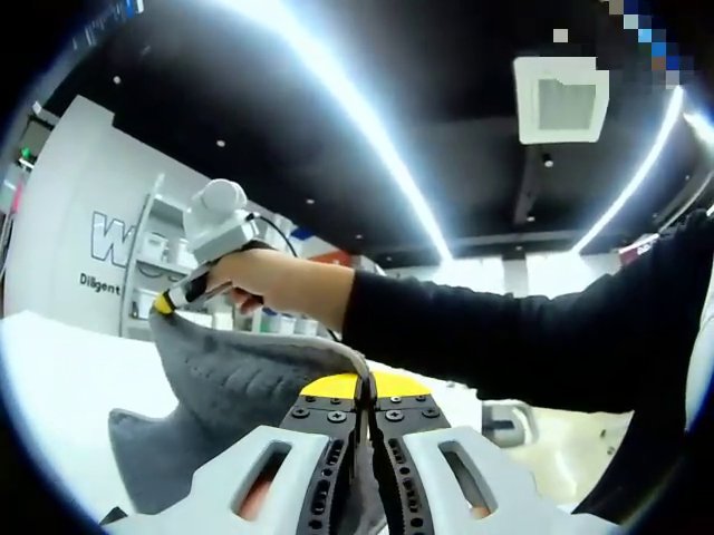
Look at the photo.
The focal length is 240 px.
Range to the spot at (x=346, y=188)?
1: 3180 millimeters
2: 5573 millimeters
=> 1
Depth ordering question: the spot at (x=374, y=219) in front of the spot at (x=479, y=152) relative to the camera?
1: No
2: Yes
=> 1
Which has the lower depth value, the spot at (x=328, y=420) or the spot at (x=321, y=285)?
1: the spot at (x=321, y=285)
2: the spot at (x=328, y=420)
=> 2
I'd like the distance from the camera to the spot at (x=329, y=419).
1: 68 millimeters
2: 118 millimeters
3: 355 millimeters
4: 205 millimeters
=> 1
Is the spot at (x=421, y=304) more than 500 millimeters from where the picture was taken?
1: No
2: Yes
=> 1
Kindly provide the distance between the spot at (x=346, y=188) and the spot at (x=374, y=219).
1: 639 millimeters
2: 985 millimeters
=> 2
